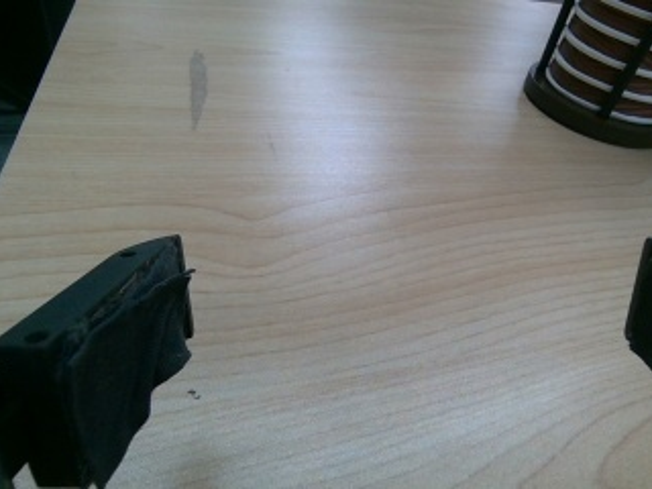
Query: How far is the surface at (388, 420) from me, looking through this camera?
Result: Roughly 12.4 centimetres
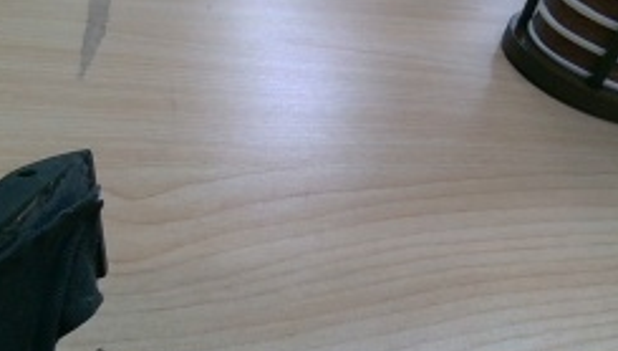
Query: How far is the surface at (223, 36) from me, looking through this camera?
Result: Roughly 25.9 centimetres
